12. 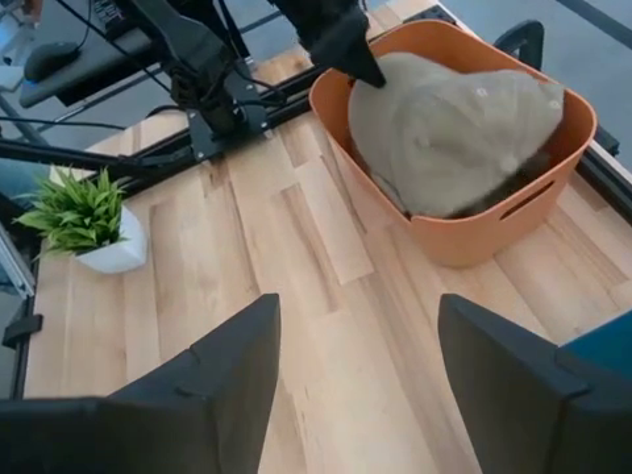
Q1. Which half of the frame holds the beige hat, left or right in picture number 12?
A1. Right

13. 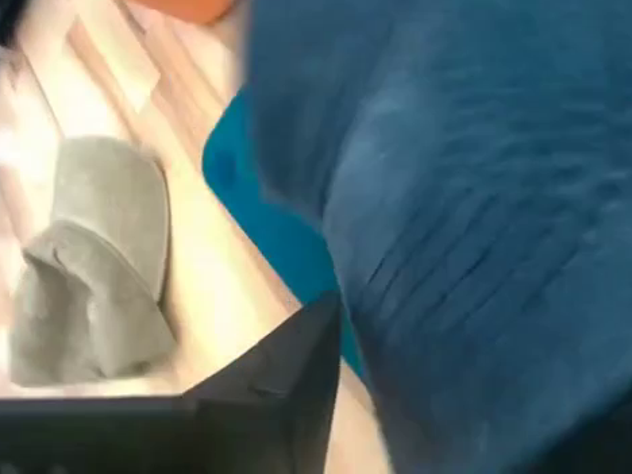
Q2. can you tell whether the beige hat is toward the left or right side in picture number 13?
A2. Left

